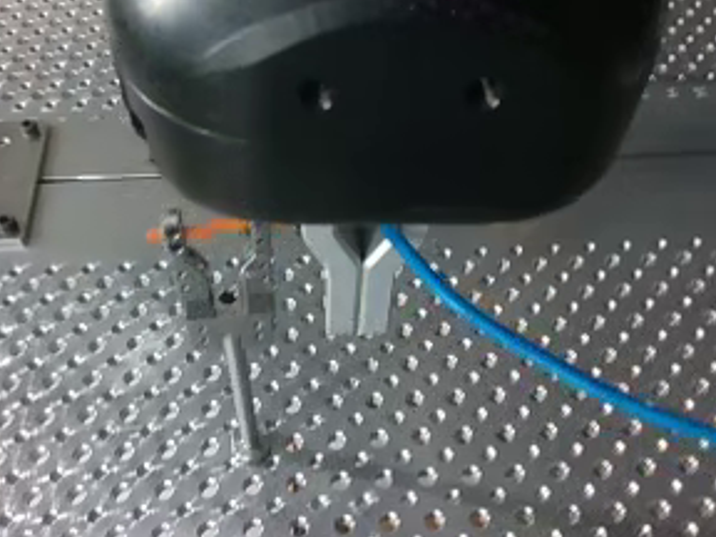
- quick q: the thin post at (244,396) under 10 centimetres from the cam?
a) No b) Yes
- a) No
